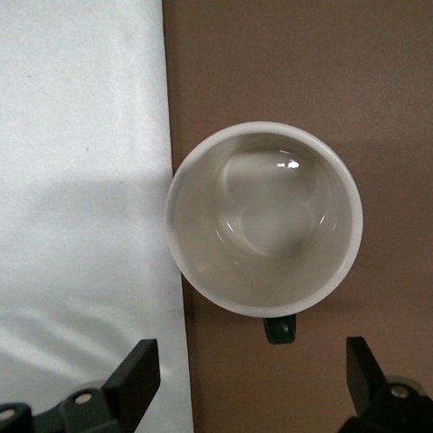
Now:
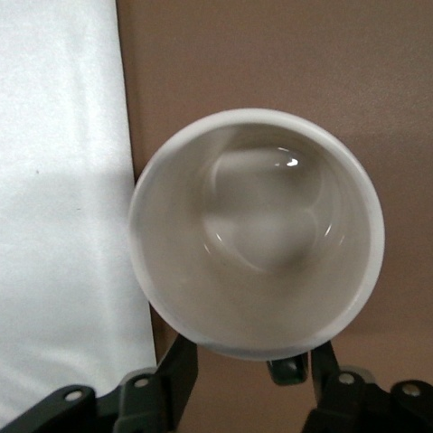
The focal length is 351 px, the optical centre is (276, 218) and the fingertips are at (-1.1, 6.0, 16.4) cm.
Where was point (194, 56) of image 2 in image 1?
[226, 52]
